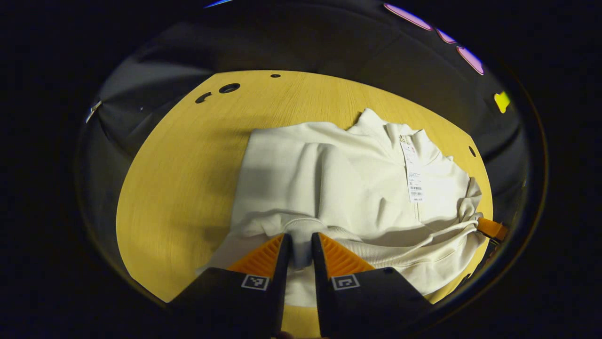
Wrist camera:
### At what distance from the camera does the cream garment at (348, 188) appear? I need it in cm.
17.2 cm

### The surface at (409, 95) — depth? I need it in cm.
31.2 cm

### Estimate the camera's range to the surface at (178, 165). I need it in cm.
18.0 cm

